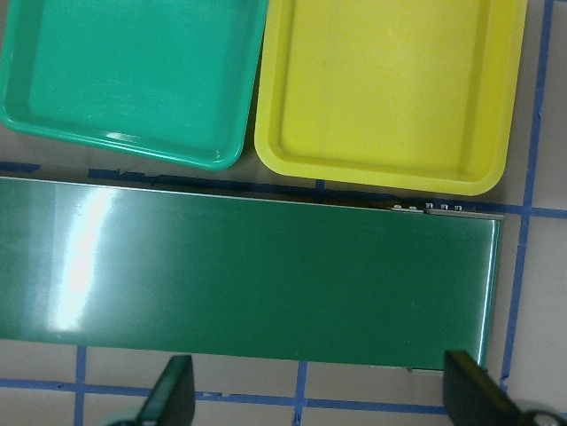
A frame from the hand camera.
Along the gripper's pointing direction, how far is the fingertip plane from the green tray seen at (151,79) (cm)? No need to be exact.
It's 29 cm.

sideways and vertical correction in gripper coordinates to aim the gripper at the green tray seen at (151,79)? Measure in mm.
The in-plane displacement from the gripper axis to the green tray seen at (151,79) amounts to 153 mm to the left and 166 mm up.

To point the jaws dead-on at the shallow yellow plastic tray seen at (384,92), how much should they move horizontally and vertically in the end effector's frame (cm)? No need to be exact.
You'd move 9 cm to the right and 15 cm up.

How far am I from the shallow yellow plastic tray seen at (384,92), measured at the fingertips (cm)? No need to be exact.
35 cm.

